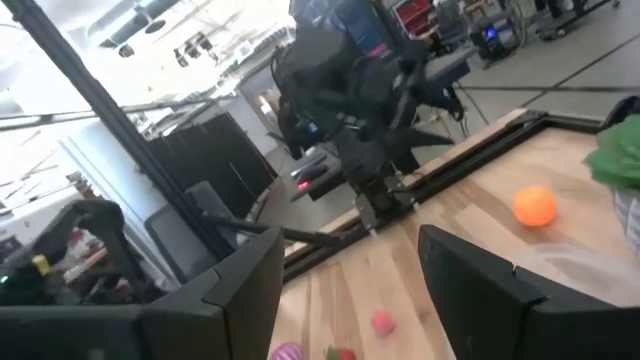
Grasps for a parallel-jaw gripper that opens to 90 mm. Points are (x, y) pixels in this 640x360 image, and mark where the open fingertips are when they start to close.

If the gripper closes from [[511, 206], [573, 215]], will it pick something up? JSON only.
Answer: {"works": false, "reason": "blocked"}

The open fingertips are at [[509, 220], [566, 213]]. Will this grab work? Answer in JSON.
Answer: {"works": false, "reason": "blocked"}

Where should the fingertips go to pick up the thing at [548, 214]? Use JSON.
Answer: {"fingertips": [[517, 226], [560, 198]]}

